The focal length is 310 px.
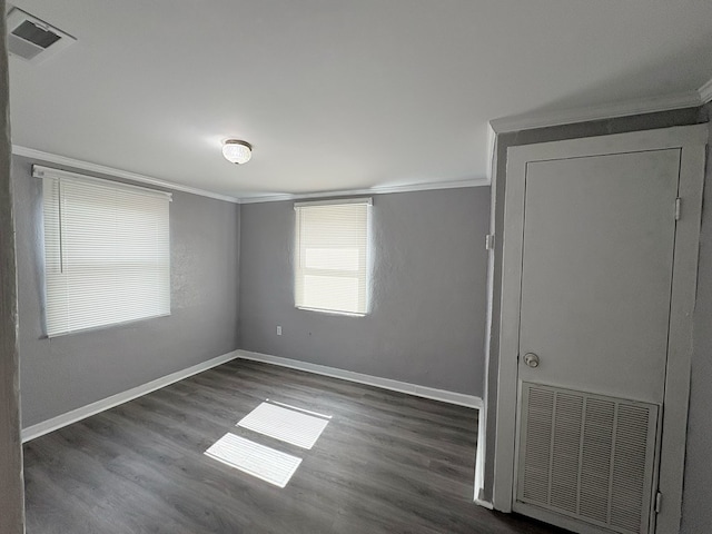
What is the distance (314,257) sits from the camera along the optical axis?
3.95 m

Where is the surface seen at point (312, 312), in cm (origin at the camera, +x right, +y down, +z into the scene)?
(-57, 59, 398)

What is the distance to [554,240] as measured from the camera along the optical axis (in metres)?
1.70

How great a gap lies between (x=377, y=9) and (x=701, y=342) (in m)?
1.96

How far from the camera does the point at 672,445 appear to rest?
1.50 meters

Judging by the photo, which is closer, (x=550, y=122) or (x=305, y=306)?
(x=550, y=122)

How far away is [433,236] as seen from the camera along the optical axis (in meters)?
3.31

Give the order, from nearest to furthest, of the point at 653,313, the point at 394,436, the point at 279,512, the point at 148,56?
the point at 148,56, the point at 653,313, the point at 279,512, the point at 394,436

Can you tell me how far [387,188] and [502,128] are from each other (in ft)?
5.75

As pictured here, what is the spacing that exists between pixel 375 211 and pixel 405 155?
121cm

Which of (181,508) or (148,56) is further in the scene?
(181,508)

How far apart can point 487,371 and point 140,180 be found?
3.70 metres

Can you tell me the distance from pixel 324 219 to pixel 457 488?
2.96m

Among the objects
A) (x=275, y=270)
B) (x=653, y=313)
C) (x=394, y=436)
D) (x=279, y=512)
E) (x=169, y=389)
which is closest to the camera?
(x=653, y=313)

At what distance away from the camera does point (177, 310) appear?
11.8 ft

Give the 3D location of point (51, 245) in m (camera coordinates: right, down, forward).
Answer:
(-2.53, -0.18, 2.54)

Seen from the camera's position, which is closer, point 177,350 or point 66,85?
point 66,85

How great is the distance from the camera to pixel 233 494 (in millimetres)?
1948

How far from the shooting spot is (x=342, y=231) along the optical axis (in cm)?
374

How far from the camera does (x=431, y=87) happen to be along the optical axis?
144cm

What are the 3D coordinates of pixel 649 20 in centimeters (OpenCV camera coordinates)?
(98, -83, 103)

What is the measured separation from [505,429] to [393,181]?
7.84 ft

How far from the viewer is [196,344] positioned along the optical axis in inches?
151
